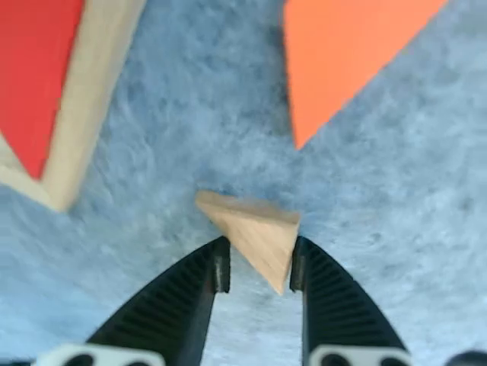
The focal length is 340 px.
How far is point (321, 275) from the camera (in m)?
0.10
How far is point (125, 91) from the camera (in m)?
0.10
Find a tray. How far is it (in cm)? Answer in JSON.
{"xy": [87, 115], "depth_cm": 9.6}
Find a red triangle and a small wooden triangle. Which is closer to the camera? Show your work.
Red triangle: at (35, 69), depth ≈ 9.0 cm
Small wooden triangle: at (254, 232), depth ≈ 11.2 cm
Compare the depths: 9.0 < 11.2
Closer to the camera: red triangle
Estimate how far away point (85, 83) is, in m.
0.09
